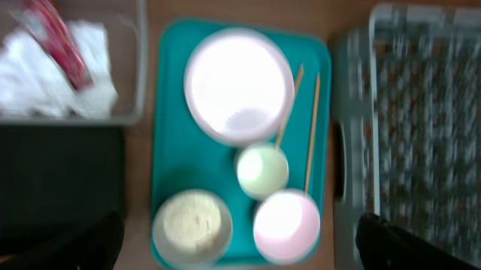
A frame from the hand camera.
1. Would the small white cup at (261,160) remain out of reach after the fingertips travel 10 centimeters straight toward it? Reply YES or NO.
YES
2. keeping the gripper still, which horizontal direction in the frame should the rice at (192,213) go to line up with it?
right
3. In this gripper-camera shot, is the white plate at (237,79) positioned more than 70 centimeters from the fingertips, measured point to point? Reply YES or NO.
NO
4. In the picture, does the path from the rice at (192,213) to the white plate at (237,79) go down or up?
up
